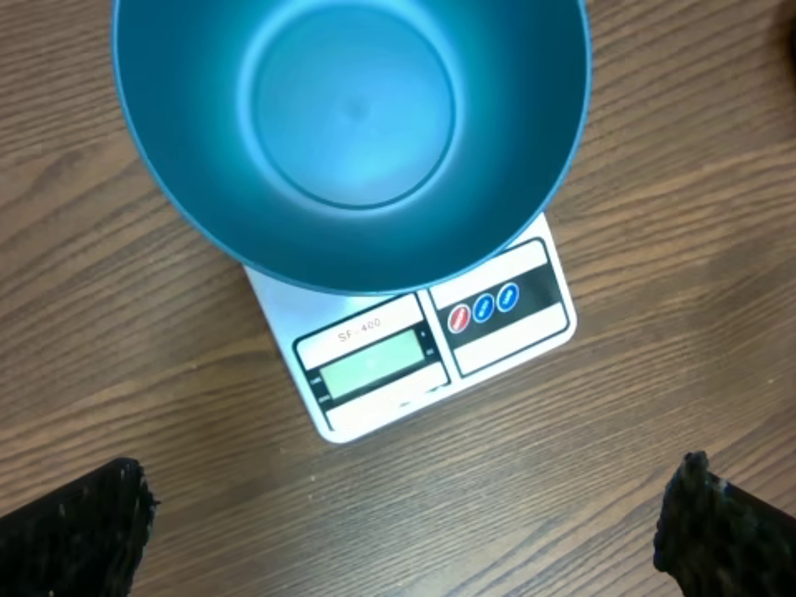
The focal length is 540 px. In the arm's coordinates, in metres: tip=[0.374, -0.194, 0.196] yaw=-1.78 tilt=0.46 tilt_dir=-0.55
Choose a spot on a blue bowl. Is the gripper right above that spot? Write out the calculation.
Blue bowl: pixel (355, 126)
Where the gripper would land: (353, 358)
Offset right in the picture: about -0.002 m
Offset up in the picture: about 0.111 m
Picture right, in the arm's axes = (cos(yaw), sin(yaw)) = (cos(-1.78), sin(-1.78)) = (-0.208, -0.978)
Picture up, in the arm's axes = (-sin(yaw), cos(yaw)) = (0.978, -0.208)
Move = offset right * picture right + offset up * picture up = -0.002 * (-0.208, -0.978) + 0.111 * (0.978, -0.208) = (0.109, -0.021) m
Target = tip + move = (0.374, -0.194) + (0.109, -0.021) = (0.483, -0.215) m
Length of the move = sqrt(0.109^2 + (-0.021)^2) = 0.111 m
Lined up (within 0.02 m)? 0.111 >= 0.02, so no
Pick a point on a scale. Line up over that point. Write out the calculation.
Scale: pixel (385, 354)
Where the gripper would land: (353, 358)
Offset right in the picture: about 0.016 m
Offset up in the picture: about 0.002 m
Picture right, in the arm's axes = (cos(yaw), sin(yaw)) = (cos(-1.78), sin(-1.78)) = (-0.208, -0.978)
Picture up, in the arm's axes = (-sin(yaw), cos(yaw)) = (0.978, -0.208)
Move = offset right * picture right + offset up * picture up = 0.016 * (-0.208, -0.978) + 0.002 * (0.978, -0.208) = (-0.001, -0.016) m
Target = tip + move = (0.374, -0.194) + (-0.001, -0.016) = (0.373, -0.210) m
Length of the move = sqrt((-0.001)^2 + (-0.016)^2) = 0.016 m
Lined up before the move (within 0.02 m)? 0.016 < 0.02, so yes
